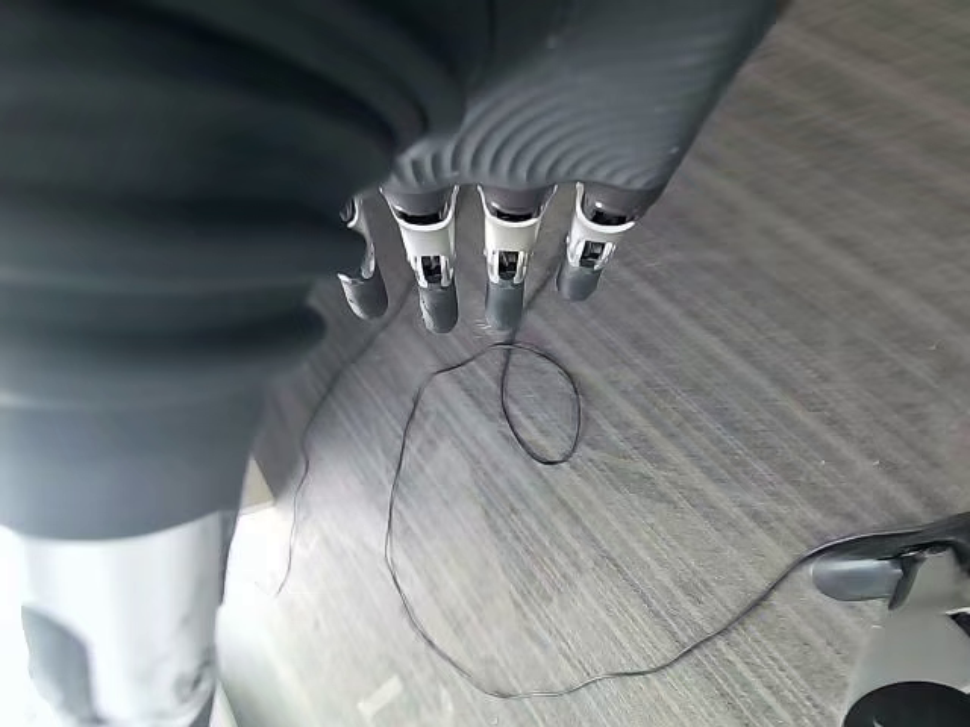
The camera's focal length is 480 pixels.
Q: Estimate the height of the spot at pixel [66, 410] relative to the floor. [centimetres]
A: approximately 68.1 cm
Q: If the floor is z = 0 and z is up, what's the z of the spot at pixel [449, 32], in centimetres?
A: approximately 65.1 cm
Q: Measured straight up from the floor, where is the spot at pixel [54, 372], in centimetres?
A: approximately 68.1 cm
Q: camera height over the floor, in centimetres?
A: approximately 68.8 cm
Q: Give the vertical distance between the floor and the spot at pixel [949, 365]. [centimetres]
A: approximately 0.0 cm
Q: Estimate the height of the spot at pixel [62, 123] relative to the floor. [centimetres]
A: approximately 68.0 cm
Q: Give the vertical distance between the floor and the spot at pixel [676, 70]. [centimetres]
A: approximately 62.1 cm
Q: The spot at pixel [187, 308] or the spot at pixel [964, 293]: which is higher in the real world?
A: the spot at pixel [187, 308]
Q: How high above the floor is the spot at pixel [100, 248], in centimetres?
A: approximately 67.8 cm
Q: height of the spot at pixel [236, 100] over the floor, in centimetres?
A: approximately 66.9 cm
